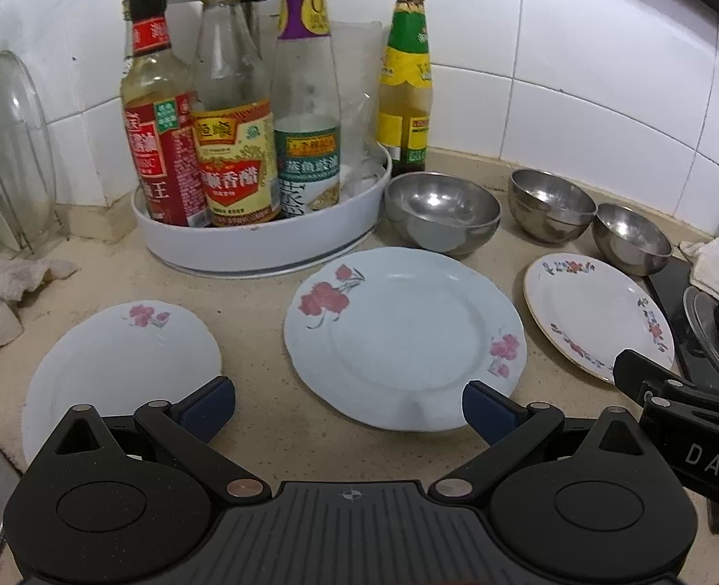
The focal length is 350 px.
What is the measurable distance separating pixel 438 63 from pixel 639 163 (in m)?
0.337

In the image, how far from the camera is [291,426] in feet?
0.678

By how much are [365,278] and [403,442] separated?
0.469 feet

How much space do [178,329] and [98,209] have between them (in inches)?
9.90

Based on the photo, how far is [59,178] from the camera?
1.076ft

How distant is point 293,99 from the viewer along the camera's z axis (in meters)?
0.252

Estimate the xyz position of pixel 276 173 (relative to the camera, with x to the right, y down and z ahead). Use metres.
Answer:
(-0.069, -0.101, 0.281)

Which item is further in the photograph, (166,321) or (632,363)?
(166,321)

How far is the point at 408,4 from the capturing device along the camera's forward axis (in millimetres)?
303

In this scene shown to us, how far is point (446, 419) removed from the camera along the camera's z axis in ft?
0.665

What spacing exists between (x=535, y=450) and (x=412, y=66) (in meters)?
0.405

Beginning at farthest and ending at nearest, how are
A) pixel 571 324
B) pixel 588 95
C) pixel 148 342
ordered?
pixel 588 95 → pixel 571 324 → pixel 148 342

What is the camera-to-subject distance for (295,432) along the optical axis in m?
0.204

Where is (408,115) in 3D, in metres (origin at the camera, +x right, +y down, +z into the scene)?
(0.060, -0.213, 0.386)

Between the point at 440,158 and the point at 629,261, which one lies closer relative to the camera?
the point at 629,261

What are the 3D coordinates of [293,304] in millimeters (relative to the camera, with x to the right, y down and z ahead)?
(-50, 9, 266)

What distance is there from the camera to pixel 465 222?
0.341 meters

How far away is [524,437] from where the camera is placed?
0.255 feet

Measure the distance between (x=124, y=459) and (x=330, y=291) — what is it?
0.750 feet

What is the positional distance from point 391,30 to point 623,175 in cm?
39.2

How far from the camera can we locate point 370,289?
11.49 inches

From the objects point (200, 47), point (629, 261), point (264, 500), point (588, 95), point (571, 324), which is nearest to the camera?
point (264, 500)

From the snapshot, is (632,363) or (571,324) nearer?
(632,363)
